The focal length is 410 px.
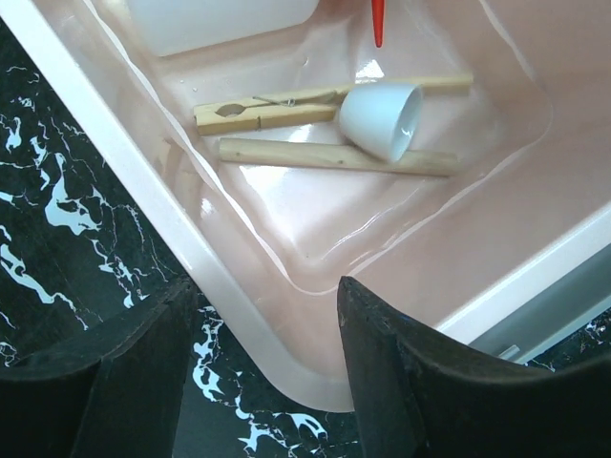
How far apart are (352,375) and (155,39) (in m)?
0.214

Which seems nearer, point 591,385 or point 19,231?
point 591,385

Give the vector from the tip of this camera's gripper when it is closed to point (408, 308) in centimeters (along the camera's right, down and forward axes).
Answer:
(5.6, 1.3, 2.1)

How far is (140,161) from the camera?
0.414ft

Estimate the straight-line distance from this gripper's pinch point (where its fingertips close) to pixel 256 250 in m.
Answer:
0.108

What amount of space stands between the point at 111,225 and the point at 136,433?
0.710 feet

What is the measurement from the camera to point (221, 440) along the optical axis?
27.9 cm

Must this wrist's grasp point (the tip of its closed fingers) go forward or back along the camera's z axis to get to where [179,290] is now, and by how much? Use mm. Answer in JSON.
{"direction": "back", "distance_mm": 26}

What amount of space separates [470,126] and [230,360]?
0.725 feet

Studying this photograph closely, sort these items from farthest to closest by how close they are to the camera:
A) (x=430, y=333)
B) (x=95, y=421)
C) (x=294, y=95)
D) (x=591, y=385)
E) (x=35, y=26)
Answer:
1. (x=294, y=95)
2. (x=35, y=26)
3. (x=430, y=333)
4. (x=95, y=421)
5. (x=591, y=385)

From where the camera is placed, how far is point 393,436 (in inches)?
3.27

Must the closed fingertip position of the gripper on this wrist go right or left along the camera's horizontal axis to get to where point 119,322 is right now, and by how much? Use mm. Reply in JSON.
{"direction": "left", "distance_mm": 29}

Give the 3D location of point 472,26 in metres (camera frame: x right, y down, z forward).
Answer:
(0.099, -0.121, 0.253)

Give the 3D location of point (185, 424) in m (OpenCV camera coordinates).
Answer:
(-0.083, 0.135, 0.277)

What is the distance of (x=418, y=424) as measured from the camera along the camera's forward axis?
0.070m

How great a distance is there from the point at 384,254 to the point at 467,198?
0.201ft

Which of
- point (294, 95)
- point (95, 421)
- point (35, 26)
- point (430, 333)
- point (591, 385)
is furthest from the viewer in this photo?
point (294, 95)

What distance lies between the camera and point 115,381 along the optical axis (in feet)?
0.233

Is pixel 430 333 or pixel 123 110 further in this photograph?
pixel 123 110

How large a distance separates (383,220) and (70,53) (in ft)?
0.662

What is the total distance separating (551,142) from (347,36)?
138mm

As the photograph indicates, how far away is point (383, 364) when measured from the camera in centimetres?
9.1

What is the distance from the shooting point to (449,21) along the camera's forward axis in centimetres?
26.5

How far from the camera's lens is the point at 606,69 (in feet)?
0.653

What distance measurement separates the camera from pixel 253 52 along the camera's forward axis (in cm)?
26.2

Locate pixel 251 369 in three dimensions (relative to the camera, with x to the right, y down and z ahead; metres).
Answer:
(-0.037, 0.096, 0.278)

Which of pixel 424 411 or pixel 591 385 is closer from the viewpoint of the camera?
pixel 591 385
